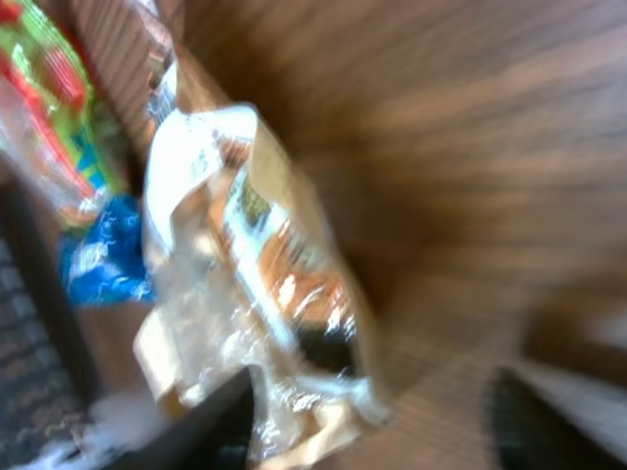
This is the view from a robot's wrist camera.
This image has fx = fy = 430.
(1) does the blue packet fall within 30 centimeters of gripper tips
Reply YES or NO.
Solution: YES
